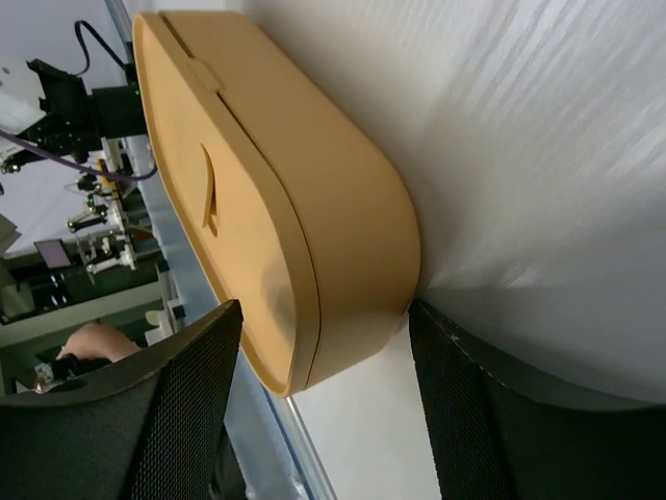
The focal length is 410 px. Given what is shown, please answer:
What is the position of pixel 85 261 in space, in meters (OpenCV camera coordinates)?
(-1.987, 0.068, 3.250)

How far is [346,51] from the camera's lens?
142 millimetres

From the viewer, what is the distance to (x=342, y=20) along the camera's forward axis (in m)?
0.138

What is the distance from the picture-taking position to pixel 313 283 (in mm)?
113

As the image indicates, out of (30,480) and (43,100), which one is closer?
(30,480)

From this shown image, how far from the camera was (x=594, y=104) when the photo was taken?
7.8 cm

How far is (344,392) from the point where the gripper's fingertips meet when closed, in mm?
100

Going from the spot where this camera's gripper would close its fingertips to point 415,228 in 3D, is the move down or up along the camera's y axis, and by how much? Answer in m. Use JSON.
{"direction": "up", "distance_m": 0.028}

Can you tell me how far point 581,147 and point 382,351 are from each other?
0.392ft

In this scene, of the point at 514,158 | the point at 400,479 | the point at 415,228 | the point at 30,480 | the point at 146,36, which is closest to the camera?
the point at 30,480

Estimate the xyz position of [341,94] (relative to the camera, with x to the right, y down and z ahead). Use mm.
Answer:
(3, -59, 151)

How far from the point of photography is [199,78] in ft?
0.447

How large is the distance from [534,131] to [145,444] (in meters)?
0.102

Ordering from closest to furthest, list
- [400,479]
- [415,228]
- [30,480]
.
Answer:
[30,480] → [415,228] → [400,479]

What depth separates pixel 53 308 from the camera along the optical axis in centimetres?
407.2

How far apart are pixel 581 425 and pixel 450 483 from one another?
0.209ft

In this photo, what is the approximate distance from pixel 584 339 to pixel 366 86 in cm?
9.9

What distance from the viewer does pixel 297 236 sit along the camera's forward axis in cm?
10.9

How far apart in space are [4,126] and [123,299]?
449.2 centimetres

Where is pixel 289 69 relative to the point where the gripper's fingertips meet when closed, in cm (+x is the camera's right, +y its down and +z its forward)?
(-1.3, -9.0, 0.5)

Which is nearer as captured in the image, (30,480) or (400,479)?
(30,480)

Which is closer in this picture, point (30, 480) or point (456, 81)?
point (30, 480)

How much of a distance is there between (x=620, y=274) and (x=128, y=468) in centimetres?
9.9

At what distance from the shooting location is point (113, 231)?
121.55 inches

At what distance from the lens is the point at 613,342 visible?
0.286 ft

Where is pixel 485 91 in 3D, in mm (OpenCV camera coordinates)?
(37, -39, 98)

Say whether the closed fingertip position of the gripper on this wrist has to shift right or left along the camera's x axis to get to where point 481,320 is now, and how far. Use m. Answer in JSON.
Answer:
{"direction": "right", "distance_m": 0.048}
